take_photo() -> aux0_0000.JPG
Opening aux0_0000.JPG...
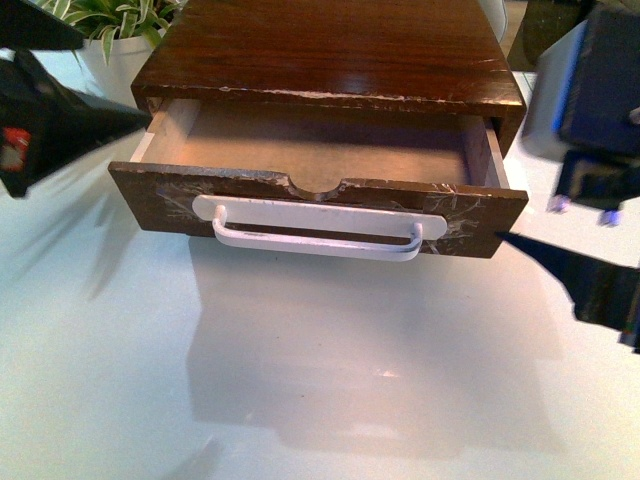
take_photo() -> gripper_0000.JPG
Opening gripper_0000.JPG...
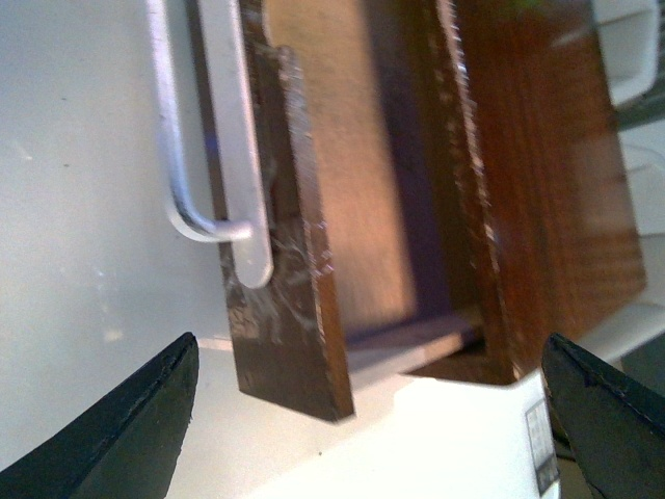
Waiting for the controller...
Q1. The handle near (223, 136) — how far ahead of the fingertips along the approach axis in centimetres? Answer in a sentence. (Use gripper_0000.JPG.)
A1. Depth-wise, along the approach, the handle near (223, 136) lies in front of the fingers by 10.1 cm.

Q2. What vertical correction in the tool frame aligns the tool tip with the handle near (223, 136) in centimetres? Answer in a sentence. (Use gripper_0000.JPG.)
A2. In the wrist view, the vertical jog that puts the tool tip in line with the handle near (223, 136) is 2.5 cm up.

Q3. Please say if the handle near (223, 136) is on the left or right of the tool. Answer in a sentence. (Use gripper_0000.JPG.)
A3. To line up with the handle near (223, 136), the gripper must shift left.

